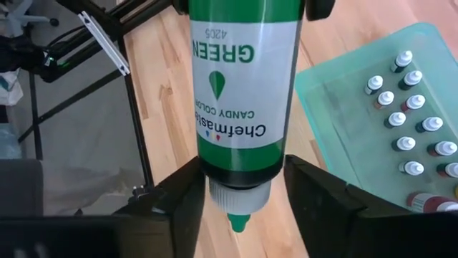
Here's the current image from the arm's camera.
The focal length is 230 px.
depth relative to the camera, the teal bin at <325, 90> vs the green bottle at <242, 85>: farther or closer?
farther
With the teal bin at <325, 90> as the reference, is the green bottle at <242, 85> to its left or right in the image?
left
